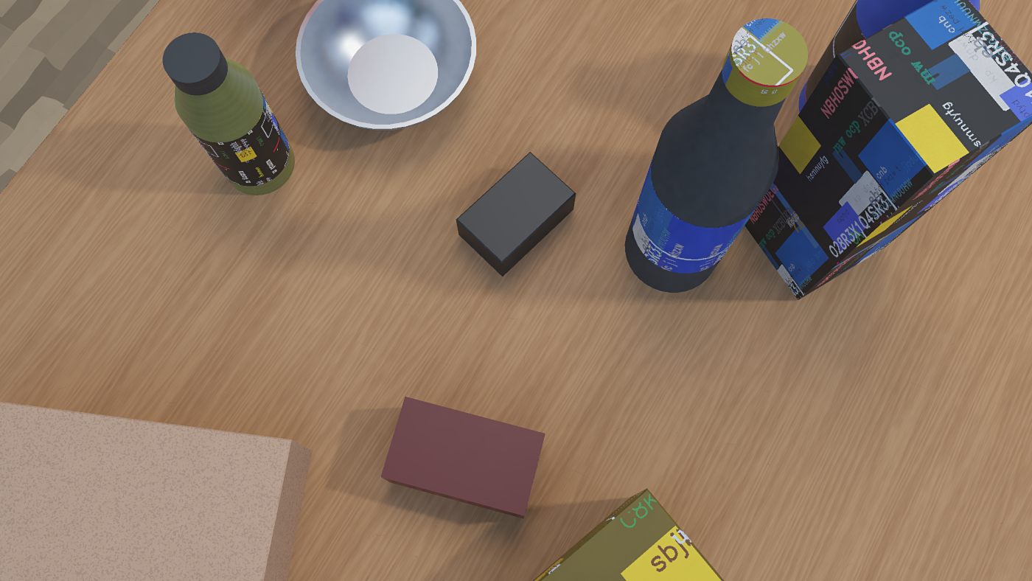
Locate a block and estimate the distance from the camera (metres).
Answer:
[464, 457], 0.495 metres

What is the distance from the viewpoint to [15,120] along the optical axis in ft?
5.15

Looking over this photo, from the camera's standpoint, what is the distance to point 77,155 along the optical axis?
589 millimetres

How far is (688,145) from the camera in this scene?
1.351ft

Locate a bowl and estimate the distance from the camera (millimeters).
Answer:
[385, 59], 605 millimeters

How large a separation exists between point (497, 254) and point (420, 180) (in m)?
0.09

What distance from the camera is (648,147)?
1.938ft

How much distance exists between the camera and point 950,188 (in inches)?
18.25

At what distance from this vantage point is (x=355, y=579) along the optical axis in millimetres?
512

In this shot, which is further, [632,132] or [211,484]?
[632,132]

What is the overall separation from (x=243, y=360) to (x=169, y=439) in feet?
0.26

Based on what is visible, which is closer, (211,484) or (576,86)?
(211,484)

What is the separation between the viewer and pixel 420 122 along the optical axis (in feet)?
1.83

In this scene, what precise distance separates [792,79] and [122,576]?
0.41 metres

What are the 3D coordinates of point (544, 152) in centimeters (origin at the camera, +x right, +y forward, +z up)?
(1.9, 59.0, 9.2)

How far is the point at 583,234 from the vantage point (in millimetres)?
573

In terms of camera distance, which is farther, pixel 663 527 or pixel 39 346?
pixel 39 346

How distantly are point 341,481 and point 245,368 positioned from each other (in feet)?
0.31

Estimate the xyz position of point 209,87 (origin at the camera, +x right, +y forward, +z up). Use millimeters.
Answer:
(-162, 469, 107)
